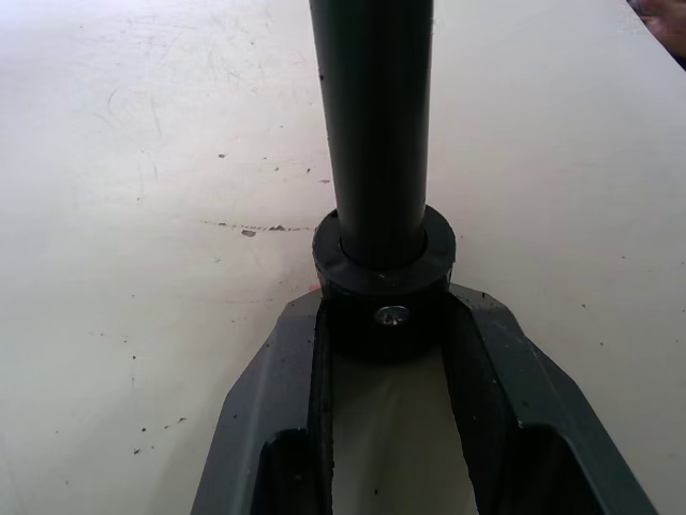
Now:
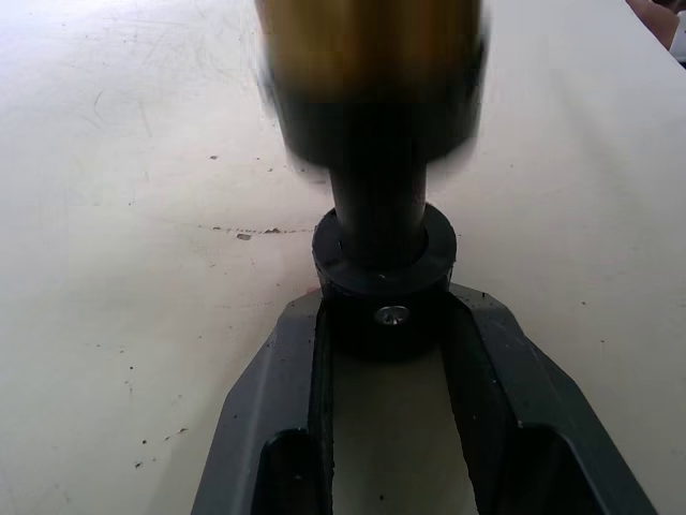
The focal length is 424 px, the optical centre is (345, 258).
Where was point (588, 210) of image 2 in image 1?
[591, 216]
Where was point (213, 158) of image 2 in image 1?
[221, 156]
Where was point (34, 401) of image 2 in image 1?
[39, 387]
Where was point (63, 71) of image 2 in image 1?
[79, 70]
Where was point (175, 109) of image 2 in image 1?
[185, 109]
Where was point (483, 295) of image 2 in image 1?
on the gripper
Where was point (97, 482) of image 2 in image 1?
[96, 467]
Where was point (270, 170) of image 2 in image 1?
[276, 169]
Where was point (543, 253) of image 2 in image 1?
[545, 257]
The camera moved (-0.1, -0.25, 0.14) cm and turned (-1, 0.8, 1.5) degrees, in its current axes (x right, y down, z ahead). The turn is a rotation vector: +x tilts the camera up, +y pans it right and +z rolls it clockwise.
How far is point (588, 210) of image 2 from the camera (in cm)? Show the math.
In image 1: (591, 216)
Lens distortion: small
Without the rotation = (591, 216) rotated by (1, -0.8, -1.5) degrees = (582, 203)
Parallax in y = 203 - 210 = -7 px, too small to triangulate
Depth by eye ≈ 12.7 cm
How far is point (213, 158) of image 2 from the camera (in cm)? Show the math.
In image 1: (221, 156)
Lens distortion: small
Without the rotation = (221, 156) rotated by (1, -0.8, -1.5) degrees = (211, 151)
Parallax in y = 151 - 158 = -7 px, too small to triangulate
Depth by eye ≈ 14.8 cm
